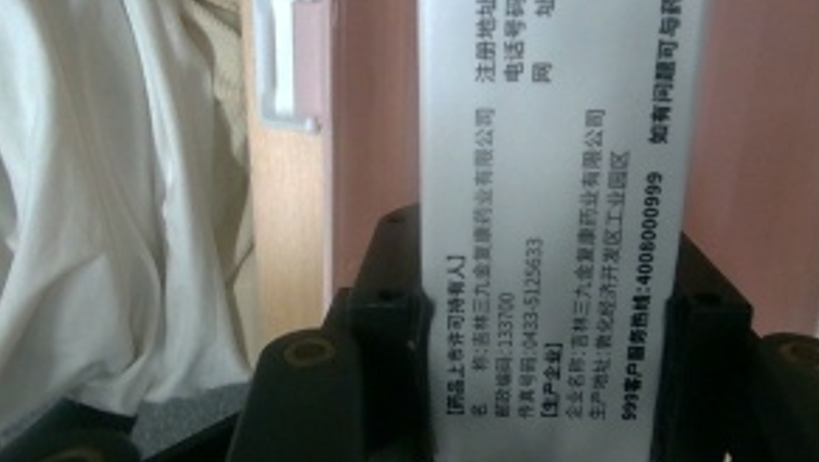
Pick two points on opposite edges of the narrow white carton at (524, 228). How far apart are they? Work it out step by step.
Actual size: about 3.1 cm
Endpoints: (423, 228), (679, 228)
Apparent size = 679 - 423 = 256 px
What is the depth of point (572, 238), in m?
0.07
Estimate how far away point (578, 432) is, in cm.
8.2
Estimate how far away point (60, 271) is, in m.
0.28
